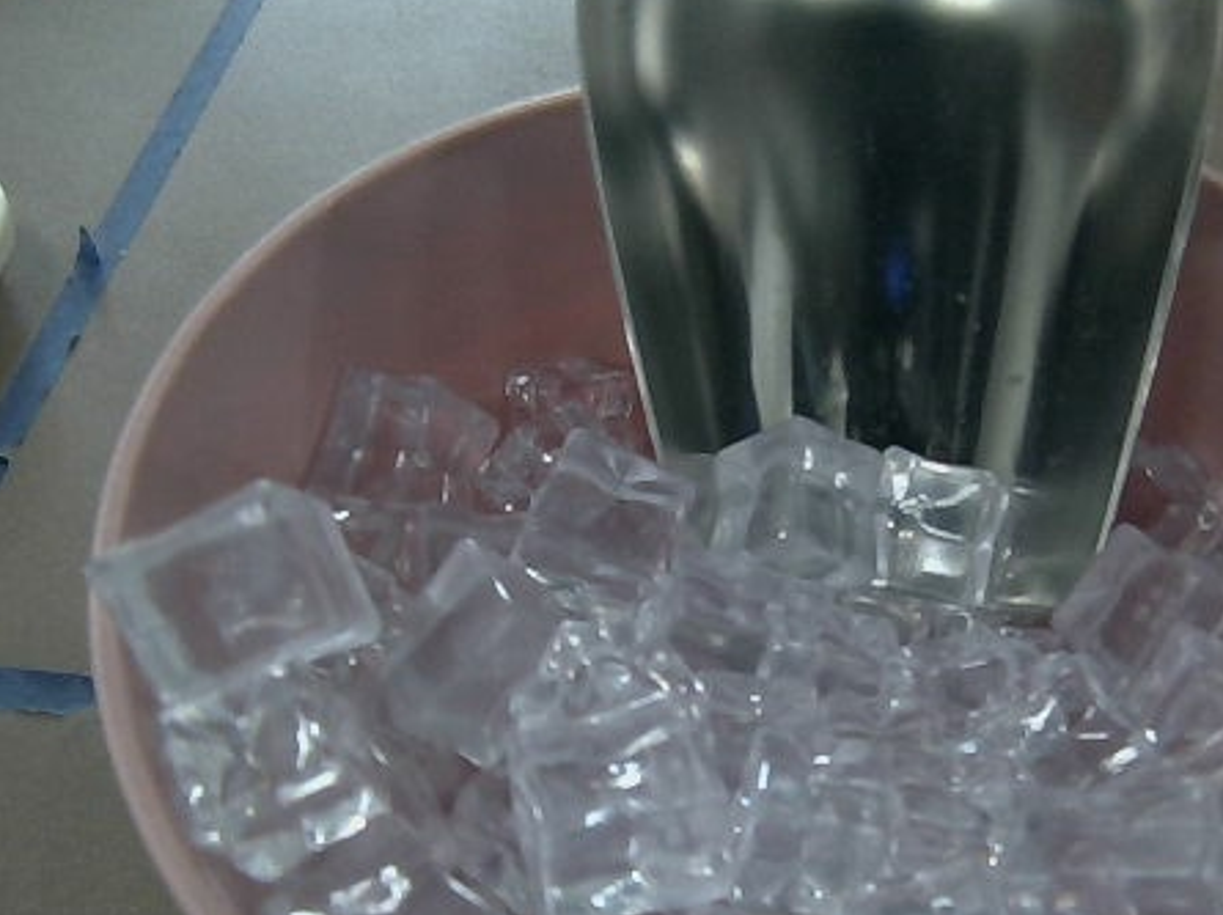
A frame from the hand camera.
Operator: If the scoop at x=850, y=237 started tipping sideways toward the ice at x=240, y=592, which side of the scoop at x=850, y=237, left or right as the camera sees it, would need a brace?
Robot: left
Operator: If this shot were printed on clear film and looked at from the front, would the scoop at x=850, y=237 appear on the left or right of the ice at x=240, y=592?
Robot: right
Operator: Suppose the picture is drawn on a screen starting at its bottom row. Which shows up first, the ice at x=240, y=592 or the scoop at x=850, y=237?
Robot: the ice
